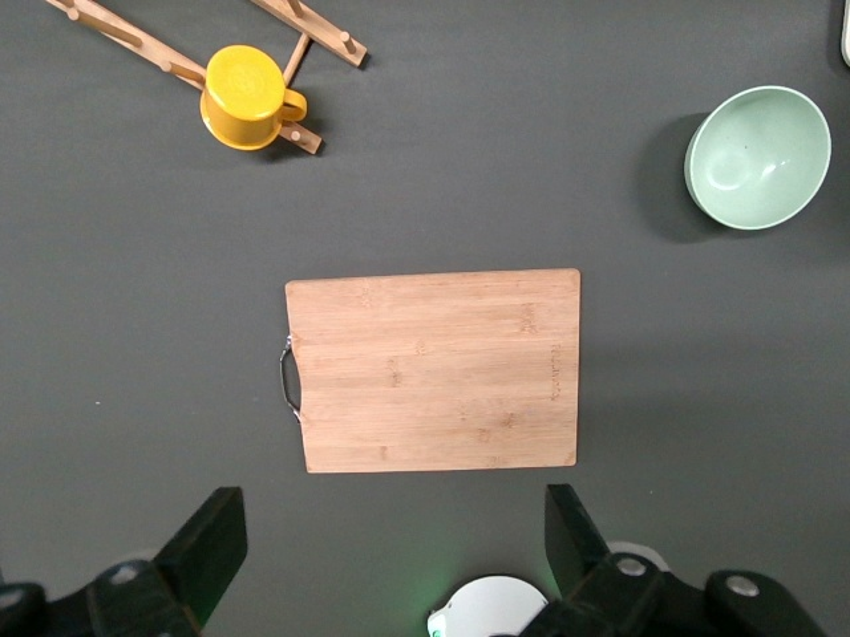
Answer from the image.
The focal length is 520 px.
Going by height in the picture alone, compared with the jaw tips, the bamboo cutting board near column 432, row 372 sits higher.
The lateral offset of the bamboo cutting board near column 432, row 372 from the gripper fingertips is 0.013m right.
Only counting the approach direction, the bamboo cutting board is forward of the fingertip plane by 0.436m.
